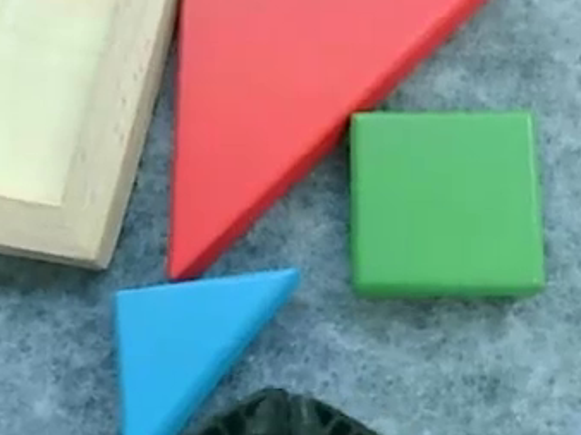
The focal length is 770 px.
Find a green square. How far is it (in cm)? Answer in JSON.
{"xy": [446, 202], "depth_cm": 14.3}
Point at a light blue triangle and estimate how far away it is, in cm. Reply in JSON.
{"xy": [186, 343], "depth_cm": 13.9}
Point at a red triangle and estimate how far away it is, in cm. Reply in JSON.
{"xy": [272, 78], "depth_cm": 15.2}
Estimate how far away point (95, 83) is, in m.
0.155
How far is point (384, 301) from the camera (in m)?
0.150
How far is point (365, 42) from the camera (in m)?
0.153
